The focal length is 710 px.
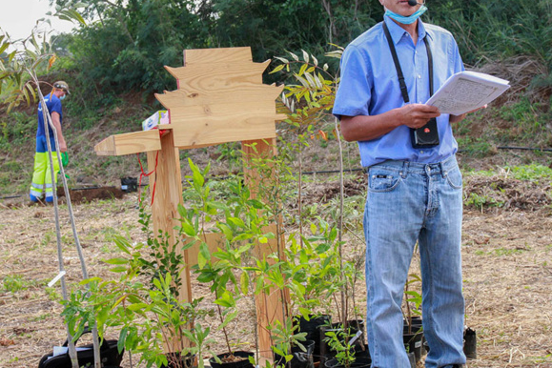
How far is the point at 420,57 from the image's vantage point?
2.91 metres

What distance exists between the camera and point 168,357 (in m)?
3.10

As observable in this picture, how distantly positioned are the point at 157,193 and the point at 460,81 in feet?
4.62

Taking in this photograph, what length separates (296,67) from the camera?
14.3 metres

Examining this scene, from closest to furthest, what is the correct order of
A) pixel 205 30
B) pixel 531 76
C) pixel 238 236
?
pixel 238 236 → pixel 531 76 → pixel 205 30

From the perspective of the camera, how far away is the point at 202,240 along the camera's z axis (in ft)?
9.47

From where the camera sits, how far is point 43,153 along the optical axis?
11082mm

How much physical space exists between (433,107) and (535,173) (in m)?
6.09

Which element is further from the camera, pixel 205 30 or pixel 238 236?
pixel 205 30

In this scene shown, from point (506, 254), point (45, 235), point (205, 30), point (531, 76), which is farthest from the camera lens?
point (205, 30)

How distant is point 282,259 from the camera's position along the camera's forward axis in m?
3.02

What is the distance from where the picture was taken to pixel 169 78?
15822mm

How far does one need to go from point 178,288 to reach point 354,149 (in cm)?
929

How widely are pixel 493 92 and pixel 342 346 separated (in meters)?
1.22

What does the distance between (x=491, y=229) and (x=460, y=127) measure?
5.92 m

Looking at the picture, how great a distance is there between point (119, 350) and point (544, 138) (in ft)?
32.5

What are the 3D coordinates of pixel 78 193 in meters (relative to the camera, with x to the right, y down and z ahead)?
(-3.19, 0.14, 11.58)

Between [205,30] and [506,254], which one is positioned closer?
[506,254]

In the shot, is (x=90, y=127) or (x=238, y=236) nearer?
(x=238, y=236)

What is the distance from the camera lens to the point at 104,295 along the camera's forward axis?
282 centimetres

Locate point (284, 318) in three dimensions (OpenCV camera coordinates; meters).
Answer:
(0.04, 0.59, 3.13)

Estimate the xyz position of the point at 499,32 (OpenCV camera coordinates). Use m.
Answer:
(4.07, -2.76, 12.85)

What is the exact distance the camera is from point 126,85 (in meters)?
17.3
